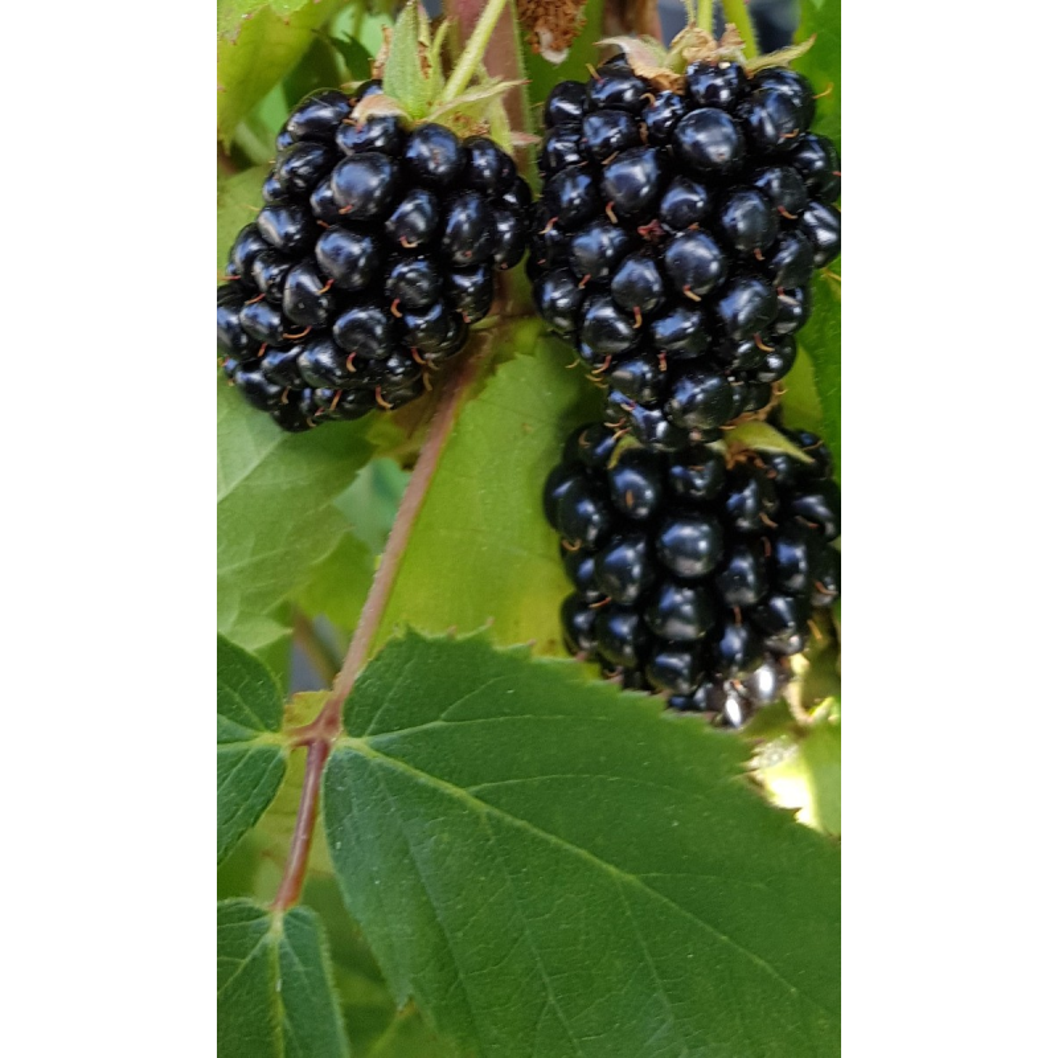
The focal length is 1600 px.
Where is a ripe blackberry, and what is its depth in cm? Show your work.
Location: (681, 236)
Endpoints: (669, 450), (697, 57)
Apparent size = √((697 − 669)² + (450 − 57)²) = 394 px
Actual size ≈ 2.8 cm
Depth = focal length × actual size / apparent size = 1600 × 2.8 / 394 = 11.4 cm
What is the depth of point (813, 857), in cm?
12.1
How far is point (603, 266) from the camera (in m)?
0.114
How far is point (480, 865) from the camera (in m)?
0.121
